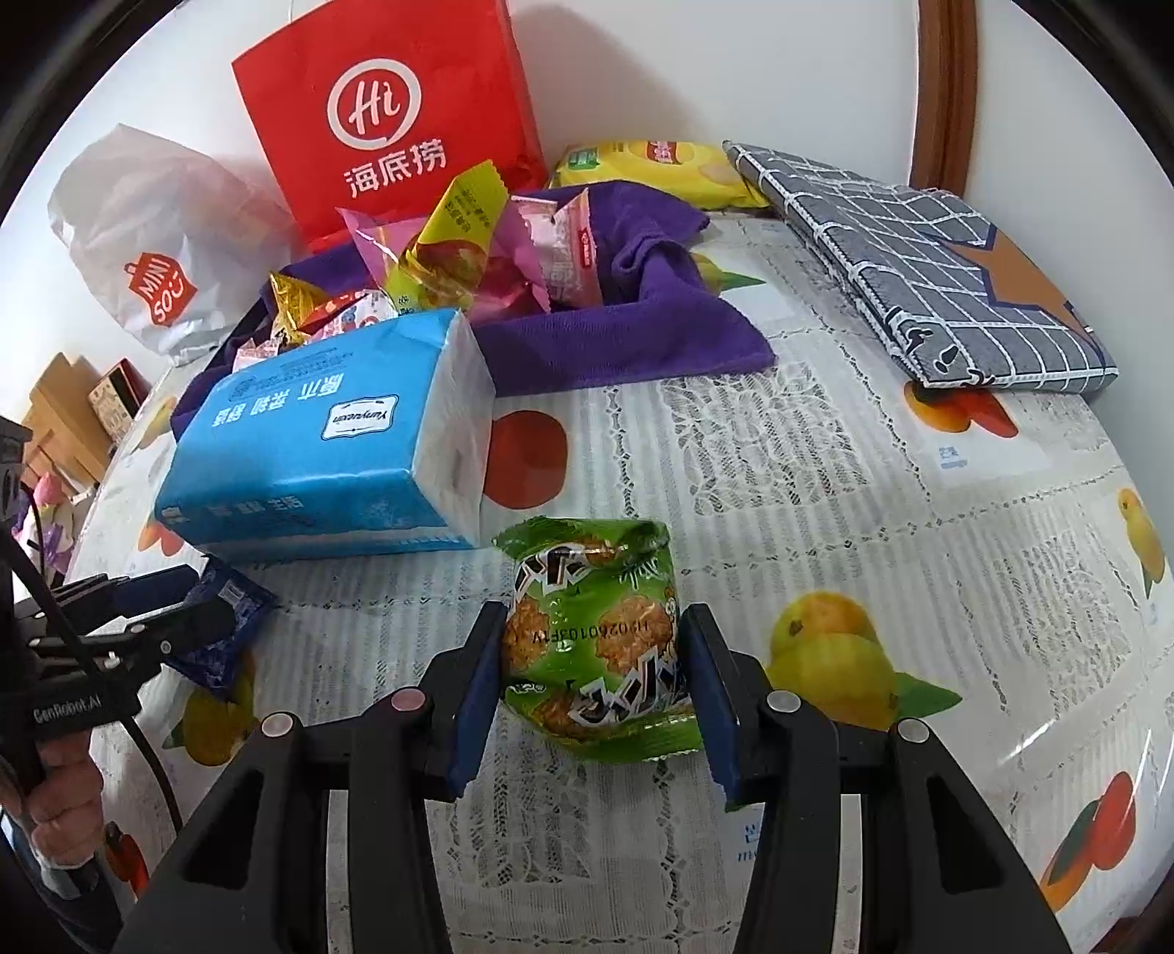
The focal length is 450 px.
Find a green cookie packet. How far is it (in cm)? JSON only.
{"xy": [588, 643], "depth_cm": 9.5}
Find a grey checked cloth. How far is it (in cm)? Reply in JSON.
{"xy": [952, 296], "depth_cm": 19.8}
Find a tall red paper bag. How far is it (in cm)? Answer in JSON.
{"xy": [368, 144], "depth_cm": 24.4}
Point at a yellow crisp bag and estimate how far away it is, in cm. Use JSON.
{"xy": [438, 269], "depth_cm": 16.5}
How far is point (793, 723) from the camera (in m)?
0.07
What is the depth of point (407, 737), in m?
0.07
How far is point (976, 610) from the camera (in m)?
0.12
